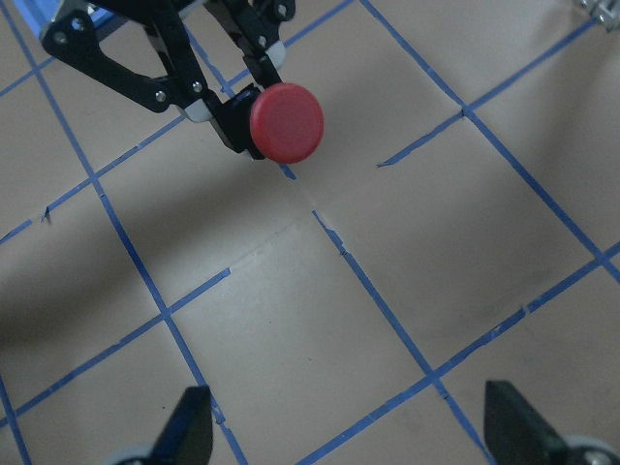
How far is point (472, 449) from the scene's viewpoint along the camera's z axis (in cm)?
49.2

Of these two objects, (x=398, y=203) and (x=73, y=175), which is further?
(x=73, y=175)

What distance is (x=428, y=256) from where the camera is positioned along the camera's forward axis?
0.552 m

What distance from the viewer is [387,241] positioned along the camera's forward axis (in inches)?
22.27

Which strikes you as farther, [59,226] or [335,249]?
[59,226]

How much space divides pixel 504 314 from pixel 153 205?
478 millimetres

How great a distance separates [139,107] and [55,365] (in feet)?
1.263

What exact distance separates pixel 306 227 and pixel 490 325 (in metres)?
0.252

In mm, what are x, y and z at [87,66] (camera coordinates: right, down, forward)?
(-106, -79, 213)

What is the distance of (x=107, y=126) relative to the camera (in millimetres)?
682

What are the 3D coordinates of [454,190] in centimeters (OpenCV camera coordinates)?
(18.0, -5.3, 56.8)

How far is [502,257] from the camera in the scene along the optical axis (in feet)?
1.764

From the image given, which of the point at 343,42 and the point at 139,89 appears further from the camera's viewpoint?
the point at 343,42

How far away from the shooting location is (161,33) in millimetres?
227

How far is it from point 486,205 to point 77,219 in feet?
1.841

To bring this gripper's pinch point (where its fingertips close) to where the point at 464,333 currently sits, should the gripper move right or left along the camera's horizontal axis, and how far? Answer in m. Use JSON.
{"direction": "right", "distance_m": 0.165}

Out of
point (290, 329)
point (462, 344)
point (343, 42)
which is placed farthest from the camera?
point (343, 42)

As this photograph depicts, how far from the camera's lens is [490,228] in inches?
21.60

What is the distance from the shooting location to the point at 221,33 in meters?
0.689

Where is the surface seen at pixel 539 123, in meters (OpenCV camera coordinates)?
(0.288, -0.139, 0.571)

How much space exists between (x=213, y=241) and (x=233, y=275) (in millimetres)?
56

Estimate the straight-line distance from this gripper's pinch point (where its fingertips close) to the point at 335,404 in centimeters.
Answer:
39.5

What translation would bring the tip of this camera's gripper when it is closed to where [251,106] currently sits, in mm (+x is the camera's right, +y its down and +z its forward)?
(-46, -129, 95)

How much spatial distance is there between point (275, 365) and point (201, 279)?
0.150 metres

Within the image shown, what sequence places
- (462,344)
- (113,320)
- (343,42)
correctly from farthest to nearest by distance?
(343,42) → (113,320) → (462,344)

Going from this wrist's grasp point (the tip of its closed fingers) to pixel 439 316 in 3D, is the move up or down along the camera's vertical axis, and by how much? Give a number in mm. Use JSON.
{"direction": "down", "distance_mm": 41}

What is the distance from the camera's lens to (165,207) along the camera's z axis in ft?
2.068
